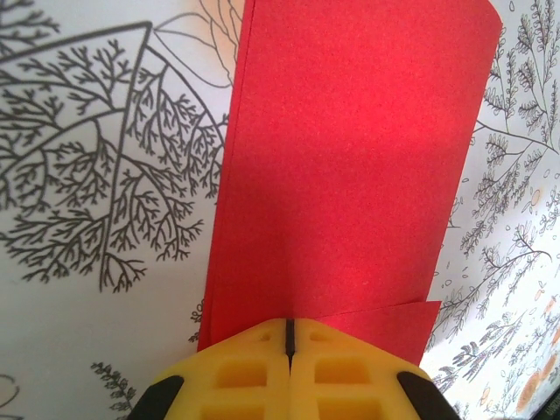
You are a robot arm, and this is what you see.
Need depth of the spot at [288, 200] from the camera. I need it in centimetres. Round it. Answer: 8 centimetres.
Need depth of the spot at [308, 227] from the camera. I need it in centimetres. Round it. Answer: 9 centimetres.
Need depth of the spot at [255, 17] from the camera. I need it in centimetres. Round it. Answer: 7 centimetres.
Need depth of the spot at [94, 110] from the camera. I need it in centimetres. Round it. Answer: 6 centimetres.
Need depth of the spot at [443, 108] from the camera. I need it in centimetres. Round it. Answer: 11 centimetres.
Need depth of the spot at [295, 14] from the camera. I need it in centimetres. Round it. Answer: 7 centimetres.
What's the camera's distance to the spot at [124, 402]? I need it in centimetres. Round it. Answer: 7 centimetres.
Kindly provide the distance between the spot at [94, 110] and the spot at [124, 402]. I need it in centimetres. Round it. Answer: 6 centimetres.
